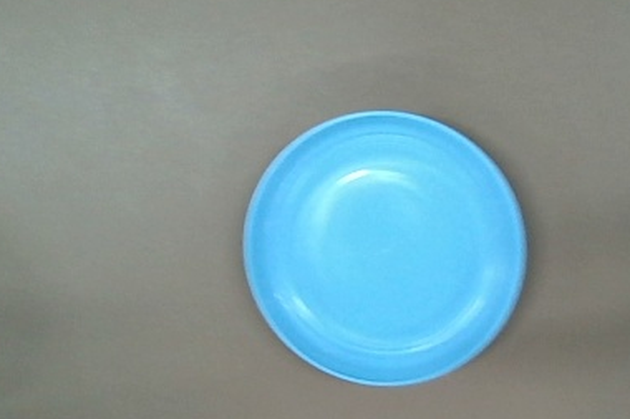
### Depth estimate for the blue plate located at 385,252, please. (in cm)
~46.9 centimetres

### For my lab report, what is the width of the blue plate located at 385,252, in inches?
~7.9 inches

